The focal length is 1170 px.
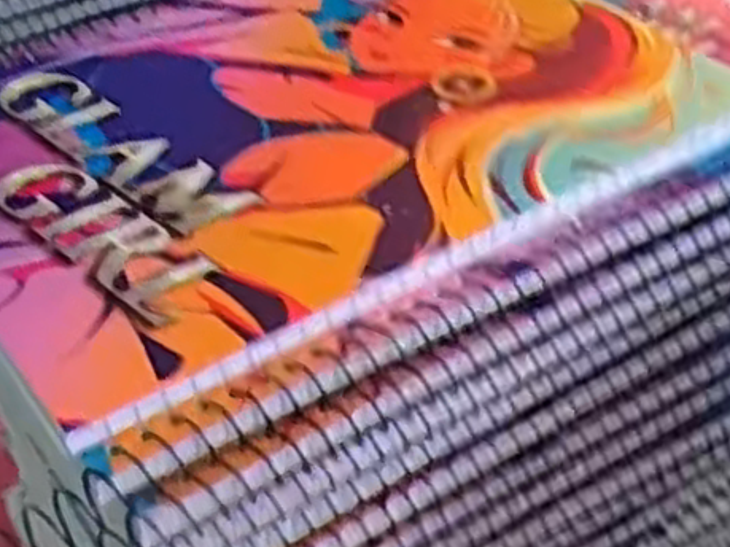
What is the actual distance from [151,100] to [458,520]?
13.4cm

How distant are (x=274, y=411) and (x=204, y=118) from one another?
0.099 meters

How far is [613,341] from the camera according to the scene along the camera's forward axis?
285 mm

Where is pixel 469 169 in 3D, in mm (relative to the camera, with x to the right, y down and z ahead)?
(25, -25, 277)

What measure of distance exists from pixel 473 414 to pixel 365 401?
34 millimetres

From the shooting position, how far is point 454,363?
0.252 m

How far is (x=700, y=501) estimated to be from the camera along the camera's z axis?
13.52 inches

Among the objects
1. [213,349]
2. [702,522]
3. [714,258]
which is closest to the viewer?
[213,349]

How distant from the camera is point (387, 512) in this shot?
0.266 meters

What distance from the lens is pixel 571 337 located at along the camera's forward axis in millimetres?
273

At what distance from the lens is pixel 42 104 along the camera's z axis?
12.19 inches

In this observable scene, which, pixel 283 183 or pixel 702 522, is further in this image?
pixel 702 522

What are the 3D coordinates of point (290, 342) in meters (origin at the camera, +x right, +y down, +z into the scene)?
(-0.015, 0.014, 0.238)

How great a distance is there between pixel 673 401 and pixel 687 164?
67 millimetres

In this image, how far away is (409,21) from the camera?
1.104ft

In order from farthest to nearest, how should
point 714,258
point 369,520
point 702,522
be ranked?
point 702,522 → point 714,258 → point 369,520

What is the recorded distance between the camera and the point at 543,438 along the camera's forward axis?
287 millimetres

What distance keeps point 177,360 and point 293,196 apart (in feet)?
0.193

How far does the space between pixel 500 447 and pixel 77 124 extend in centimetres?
13.5

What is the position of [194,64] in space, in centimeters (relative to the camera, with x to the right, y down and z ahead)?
(-4.6, -5.7, 32.0)

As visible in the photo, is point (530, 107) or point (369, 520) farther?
point (530, 107)

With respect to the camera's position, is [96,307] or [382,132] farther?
[382,132]

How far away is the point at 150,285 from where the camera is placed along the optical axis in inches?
9.81
